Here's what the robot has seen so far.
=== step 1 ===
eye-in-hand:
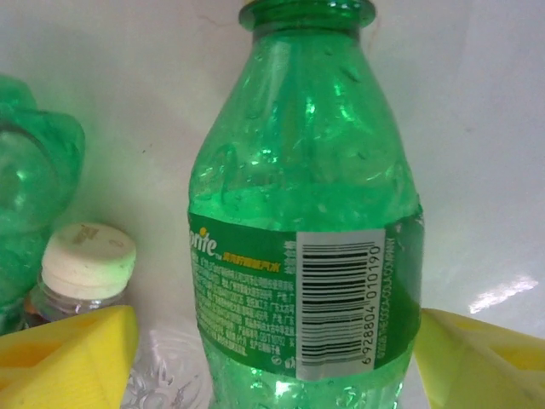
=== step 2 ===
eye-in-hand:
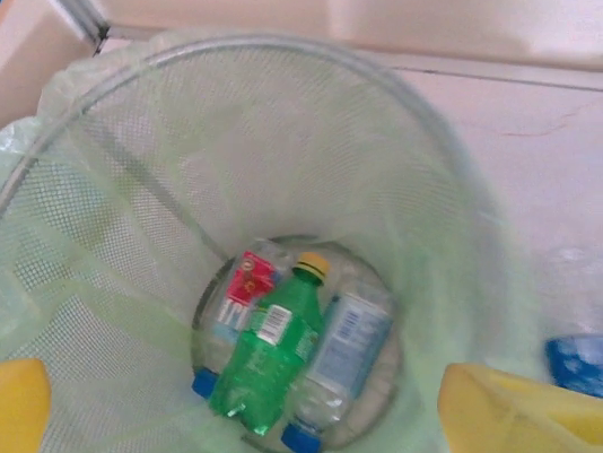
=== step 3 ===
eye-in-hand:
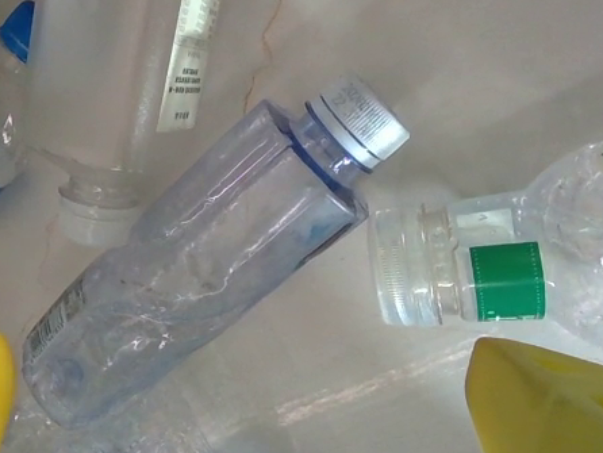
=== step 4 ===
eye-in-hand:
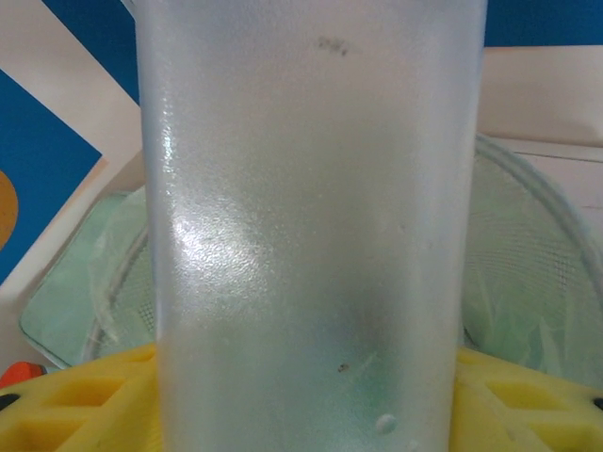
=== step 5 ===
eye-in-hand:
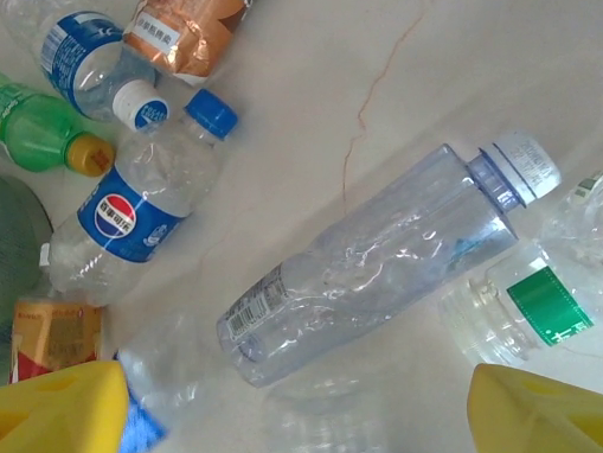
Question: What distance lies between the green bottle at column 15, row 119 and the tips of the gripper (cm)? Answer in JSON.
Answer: {"result_cm": 33.6}

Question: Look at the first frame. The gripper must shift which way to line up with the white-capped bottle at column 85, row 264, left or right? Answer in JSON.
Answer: {"result": "left"}

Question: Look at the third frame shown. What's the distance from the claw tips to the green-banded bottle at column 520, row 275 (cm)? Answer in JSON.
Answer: {"result_cm": 10.2}

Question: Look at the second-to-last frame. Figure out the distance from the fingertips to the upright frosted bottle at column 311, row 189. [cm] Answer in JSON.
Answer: {"result_cm": 5.5}

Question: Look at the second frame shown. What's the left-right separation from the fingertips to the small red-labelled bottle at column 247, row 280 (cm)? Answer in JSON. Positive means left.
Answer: {"left_cm": -0.4}

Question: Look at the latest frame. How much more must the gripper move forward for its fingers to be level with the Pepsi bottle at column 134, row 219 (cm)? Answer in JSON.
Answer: {"result_cm": 18.0}

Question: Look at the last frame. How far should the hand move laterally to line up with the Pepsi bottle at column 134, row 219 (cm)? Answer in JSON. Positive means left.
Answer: {"left_cm": 9.8}

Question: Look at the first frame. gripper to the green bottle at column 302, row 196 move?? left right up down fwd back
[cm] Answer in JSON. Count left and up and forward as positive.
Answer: {"left_cm": -0.5, "up_cm": 4.3, "forward_cm": -0.6}

